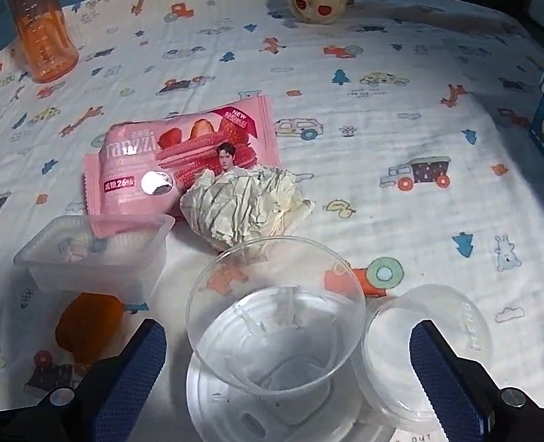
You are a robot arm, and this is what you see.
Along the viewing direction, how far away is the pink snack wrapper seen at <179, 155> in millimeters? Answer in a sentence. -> From the viewpoint of this photo, the pink snack wrapper seen at <179, 155> is 221 mm away.
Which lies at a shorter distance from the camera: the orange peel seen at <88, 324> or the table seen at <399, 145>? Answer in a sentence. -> Between the orange peel seen at <88, 324> and the table seen at <399, 145>, the one closer to the camera is the orange peel.
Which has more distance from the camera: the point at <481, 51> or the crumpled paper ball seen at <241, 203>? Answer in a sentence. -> For the crumpled paper ball seen at <241, 203> versus the point at <481, 51>, the deeper object is the point at <481, 51>.
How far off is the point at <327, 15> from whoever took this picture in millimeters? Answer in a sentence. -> By my estimate, the point at <327, 15> is 396 mm from the camera.
